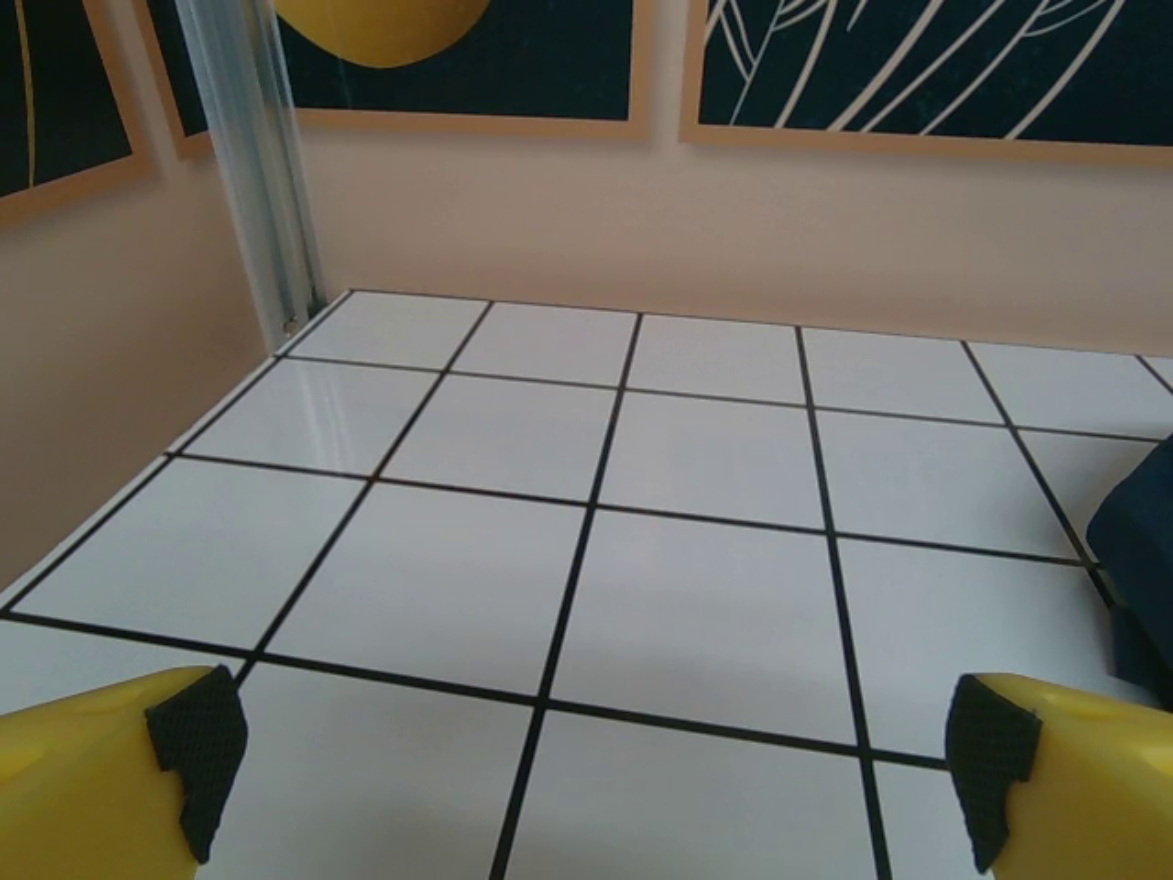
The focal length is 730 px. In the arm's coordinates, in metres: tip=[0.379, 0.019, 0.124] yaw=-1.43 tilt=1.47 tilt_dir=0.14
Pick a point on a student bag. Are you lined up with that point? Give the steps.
Student bag: at (1148, 550)
Going straight down, the gripper lands: below the picture
Gap right in the picture ≈ 0.184 m
Gap up in the picture ≈ 0.121 m
Picture right, in the arm's axes = (cos(yaw), sin(yaw)) = (cos(-1.43), sin(-1.43)) = (0.140, -0.990)
Picture up, in the arm's axes = (-sin(yaw), cos(yaw)) = (0.990, 0.140)
Move = gap right × picture right + gap up × picture up = 0.184 × (0.140, -0.990) + 0.121 × (0.990, 0.140) = (0.146, -0.165) m
Target = tip + move = (0.379, 0.019) + (0.146, -0.165) = (0.525, -0.146) m
Length of the move = √(0.146² + (-0.165)²) = 0.220 m
Lined up (within 0.02 m)? 0.220 ≥ 0.02, so no
